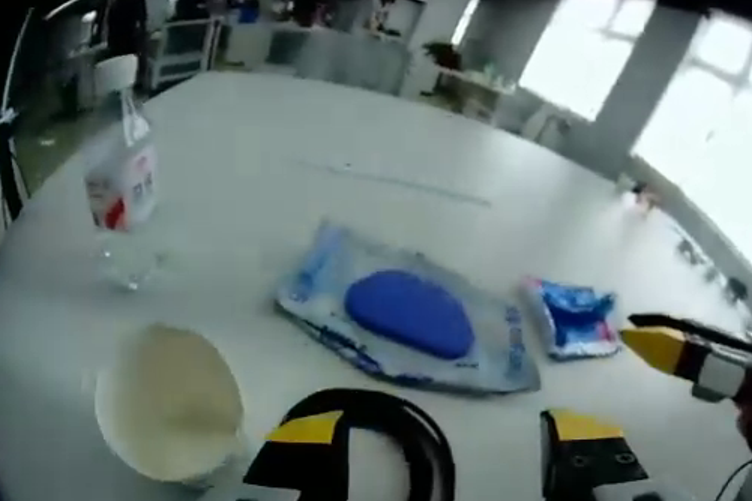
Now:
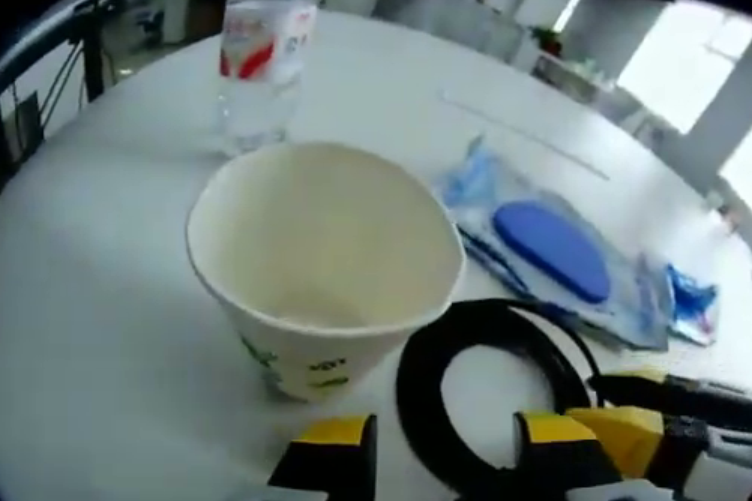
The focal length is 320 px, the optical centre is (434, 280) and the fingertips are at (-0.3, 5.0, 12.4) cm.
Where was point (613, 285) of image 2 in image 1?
[477, 333]
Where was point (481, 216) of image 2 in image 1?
[329, 302]
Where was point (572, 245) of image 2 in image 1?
[427, 304]
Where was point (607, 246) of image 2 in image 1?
[472, 291]
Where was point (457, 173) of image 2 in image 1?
[304, 263]
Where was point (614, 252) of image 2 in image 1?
[482, 294]
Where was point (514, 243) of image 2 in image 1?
[364, 322]
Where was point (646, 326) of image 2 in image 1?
[514, 368]
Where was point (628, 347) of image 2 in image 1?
[495, 394]
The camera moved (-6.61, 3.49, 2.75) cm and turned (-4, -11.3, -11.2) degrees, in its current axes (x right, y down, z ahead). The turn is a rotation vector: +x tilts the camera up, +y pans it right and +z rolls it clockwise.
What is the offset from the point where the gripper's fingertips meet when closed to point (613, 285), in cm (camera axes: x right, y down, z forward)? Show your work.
In image 1: (477, 333)
Lens distortion: too large to triangulate
Estimated depth ≈ 23.7 cm
Right of the camera ≈ 14.9 cm
Down from the camera ≈ 0.4 cm
From the fingertips = (right, down, depth) - fingertips = (14.9, 0.4, 23.7) - (-0.3, 5.0, 12.4) = (15.2, -4.6, 11.3) cm
Is that point where the fingertips would close? no
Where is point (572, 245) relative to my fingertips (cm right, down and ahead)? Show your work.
In image 1: (427, 304)
Lens distortion: too large to triangulate
Estimated depth ≈ 24.0 cm
Right of the camera ≈ 11.1 cm
Down from the camera ≈ -2.8 cm
From the fingertips = (right, down, depth) - fingertips = (11.1, -2.8, 24.0) - (-0.3, 5.0, 12.4) = (11.4, -7.8, 11.6) cm
Is that point where the fingertips would close? no
